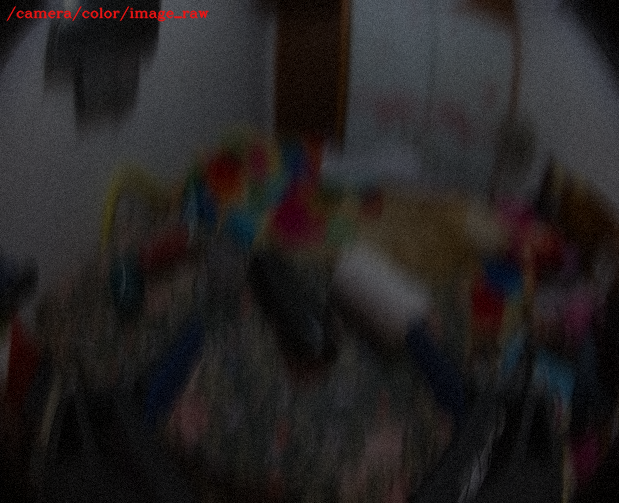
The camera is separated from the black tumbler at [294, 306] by 0.279 meters.
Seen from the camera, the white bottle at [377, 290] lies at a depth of 0.276 meters.
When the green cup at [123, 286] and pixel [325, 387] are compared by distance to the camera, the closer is pixel [325, 387].
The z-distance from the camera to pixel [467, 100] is 1.266 meters.
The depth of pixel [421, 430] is 0.202 meters.
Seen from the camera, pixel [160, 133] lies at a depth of 1.219 meters.
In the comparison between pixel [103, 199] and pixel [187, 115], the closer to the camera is pixel [103, 199].
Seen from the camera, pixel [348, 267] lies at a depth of 0.304 meters.
